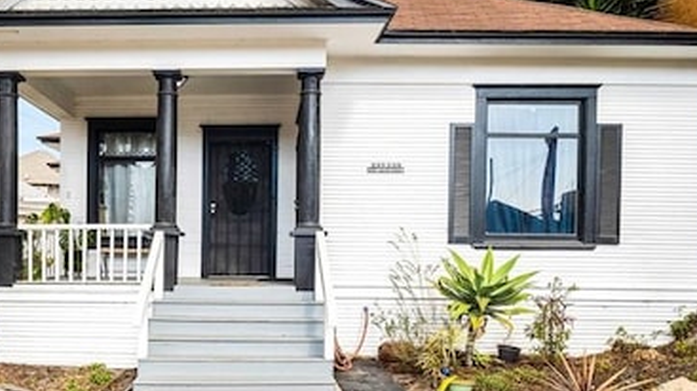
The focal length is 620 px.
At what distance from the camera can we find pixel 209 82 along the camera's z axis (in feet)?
26.8

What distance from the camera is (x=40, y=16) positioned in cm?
603

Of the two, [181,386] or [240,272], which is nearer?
[181,386]

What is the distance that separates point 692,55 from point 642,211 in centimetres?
192

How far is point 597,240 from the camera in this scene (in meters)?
8.03

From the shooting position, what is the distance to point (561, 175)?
8114mm

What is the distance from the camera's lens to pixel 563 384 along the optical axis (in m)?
4.32

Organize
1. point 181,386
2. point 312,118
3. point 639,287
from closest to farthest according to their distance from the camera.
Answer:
1. point 181,386
2. point 312,118
3. point 639,287

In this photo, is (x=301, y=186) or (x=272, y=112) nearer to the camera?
(x=301, y=186)

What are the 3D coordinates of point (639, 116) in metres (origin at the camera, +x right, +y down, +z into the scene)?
(3.47, -0.98, 8.08)

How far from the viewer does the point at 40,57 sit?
6.52 m

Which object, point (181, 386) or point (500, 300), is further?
point (500, 300)

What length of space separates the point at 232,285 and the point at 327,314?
171 centimetres

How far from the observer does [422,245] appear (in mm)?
7832

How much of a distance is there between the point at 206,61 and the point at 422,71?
267 cm

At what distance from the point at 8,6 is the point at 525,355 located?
23.5 feet

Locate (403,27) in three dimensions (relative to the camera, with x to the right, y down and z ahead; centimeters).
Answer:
(62, -199, 738)

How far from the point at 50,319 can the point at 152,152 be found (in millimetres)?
3143

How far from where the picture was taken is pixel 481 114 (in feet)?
25.7

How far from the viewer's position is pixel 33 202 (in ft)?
56.1

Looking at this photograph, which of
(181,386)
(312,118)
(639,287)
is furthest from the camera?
(639,287)

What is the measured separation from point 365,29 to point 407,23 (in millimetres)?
1153

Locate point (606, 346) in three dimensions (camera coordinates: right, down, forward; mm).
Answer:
(3010, 1774, 8036)
